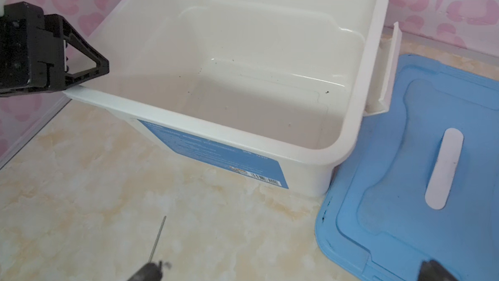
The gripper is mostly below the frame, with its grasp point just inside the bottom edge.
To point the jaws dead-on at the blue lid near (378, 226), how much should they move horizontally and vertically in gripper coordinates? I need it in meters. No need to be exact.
0.11 right, 0.18 down
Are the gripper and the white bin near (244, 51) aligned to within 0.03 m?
No.
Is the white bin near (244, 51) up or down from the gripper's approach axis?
down
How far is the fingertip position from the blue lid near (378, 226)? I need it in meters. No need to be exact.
0.28
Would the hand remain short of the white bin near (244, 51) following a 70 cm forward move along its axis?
No.
